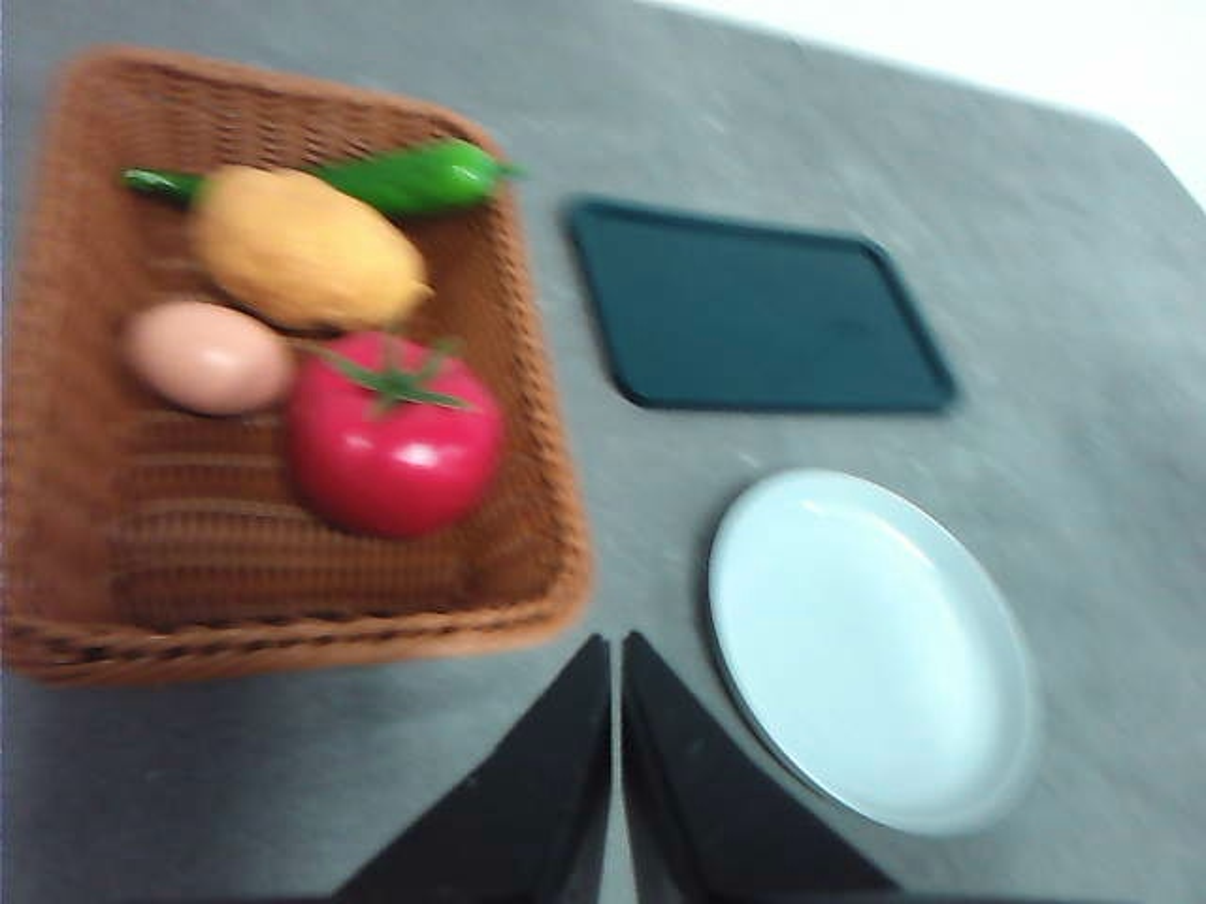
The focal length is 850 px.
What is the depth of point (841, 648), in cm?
43.6
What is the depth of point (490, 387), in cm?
38.9
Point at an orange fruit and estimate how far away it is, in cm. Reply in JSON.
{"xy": [304, 249], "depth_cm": 35.7}
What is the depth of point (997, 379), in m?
0.64
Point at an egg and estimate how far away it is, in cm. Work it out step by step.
Position in the image: (208, 356)
Opposite edges: (196, 411), (217, 308)
Size in pixels = √((217 - 196)² + (411 - 308)²) = 105 px
Physical size ≈ 4.2 cm
Distance = focal length · physical size / size in pixels = 850 · 4.2 / 105 = 34.0 cm
